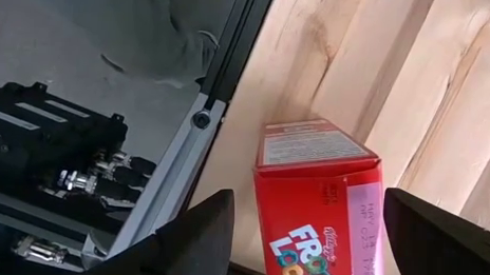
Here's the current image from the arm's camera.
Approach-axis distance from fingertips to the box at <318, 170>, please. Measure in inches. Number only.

0.3

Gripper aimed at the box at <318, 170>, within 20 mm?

Yes.

